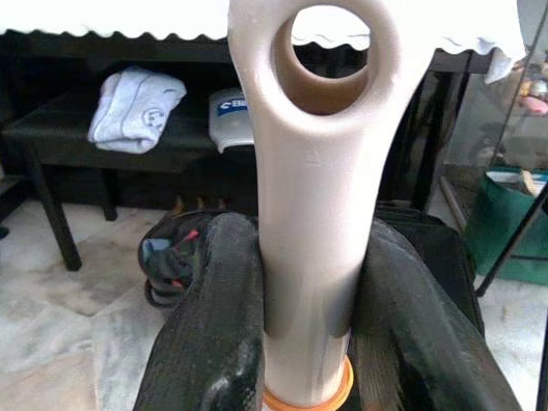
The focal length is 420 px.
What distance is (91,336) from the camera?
3.265 feet

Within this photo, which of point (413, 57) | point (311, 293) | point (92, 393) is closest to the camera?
point (413, 57)

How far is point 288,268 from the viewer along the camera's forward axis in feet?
0.252

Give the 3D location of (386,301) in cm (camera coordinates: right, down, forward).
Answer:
(1.8, 1.6, 6.8)

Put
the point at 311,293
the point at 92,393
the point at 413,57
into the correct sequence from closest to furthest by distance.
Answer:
the point at 413,57 < the point at 311,293 < the point at 92,393

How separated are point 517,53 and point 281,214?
2.886 feet

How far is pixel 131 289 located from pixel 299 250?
1.142 m

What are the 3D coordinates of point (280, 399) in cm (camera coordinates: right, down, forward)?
(0.2, 4.8, 10.3)

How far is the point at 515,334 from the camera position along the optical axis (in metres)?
1.022

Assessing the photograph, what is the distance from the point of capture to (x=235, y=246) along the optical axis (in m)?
0.084

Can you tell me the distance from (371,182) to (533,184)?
131.9cm

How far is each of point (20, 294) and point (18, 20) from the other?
0.675m

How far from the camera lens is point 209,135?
0.887 m

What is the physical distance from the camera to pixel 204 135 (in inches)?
34.96

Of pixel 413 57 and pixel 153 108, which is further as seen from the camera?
pixel 153 108

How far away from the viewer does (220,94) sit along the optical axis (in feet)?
3.140

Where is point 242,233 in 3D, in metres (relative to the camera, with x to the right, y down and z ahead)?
(-0.007, 0.006, 0.088)

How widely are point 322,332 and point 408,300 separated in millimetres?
25

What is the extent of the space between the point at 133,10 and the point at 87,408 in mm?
800

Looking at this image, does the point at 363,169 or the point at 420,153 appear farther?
the point at 420,153

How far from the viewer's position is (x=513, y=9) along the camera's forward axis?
2.481ft

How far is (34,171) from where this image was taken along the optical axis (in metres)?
0.994

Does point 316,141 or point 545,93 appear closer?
point 316,141
